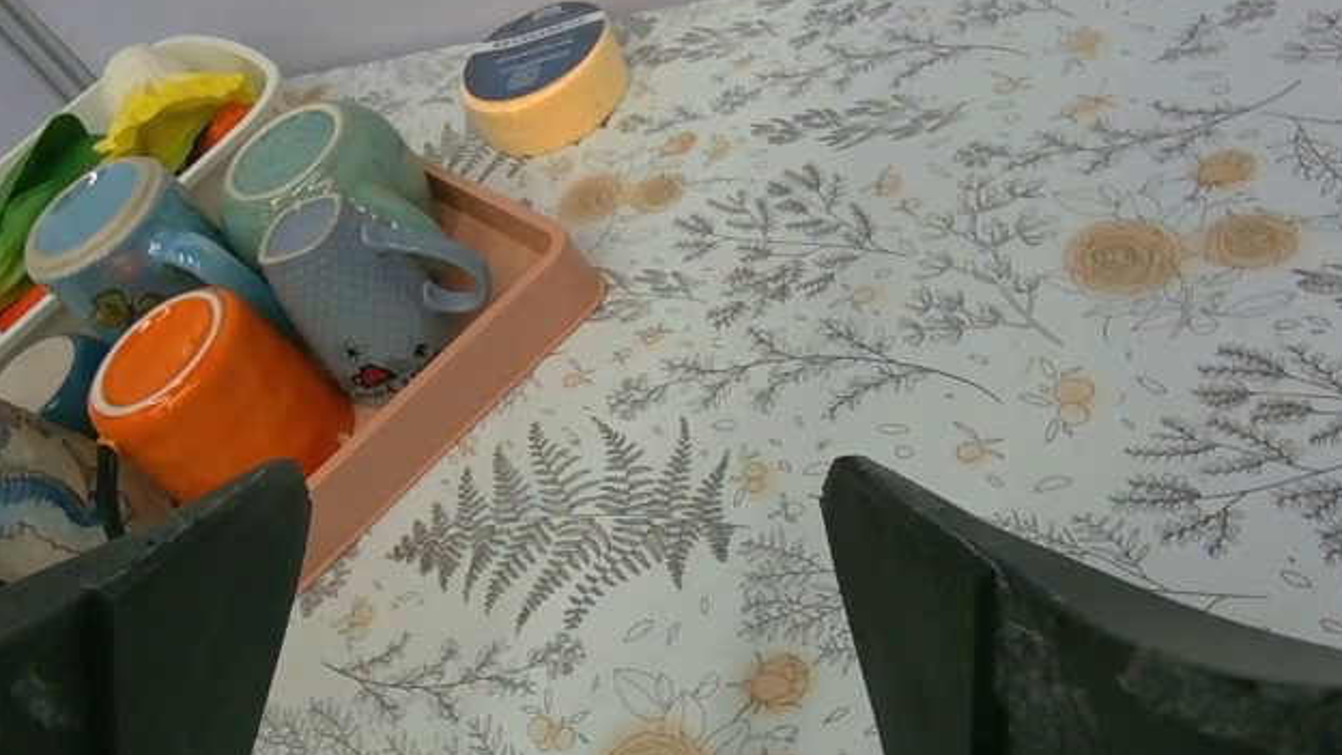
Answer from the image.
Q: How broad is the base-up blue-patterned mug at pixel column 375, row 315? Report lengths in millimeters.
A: 92 millimeters
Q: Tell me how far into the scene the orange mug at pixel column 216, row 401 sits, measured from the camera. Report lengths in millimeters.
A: 393 millimeters
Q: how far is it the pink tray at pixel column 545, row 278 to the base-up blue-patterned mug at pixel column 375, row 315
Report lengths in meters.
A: 0.080 meters
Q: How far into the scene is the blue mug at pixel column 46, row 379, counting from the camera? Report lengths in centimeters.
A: 47.8 centimeters
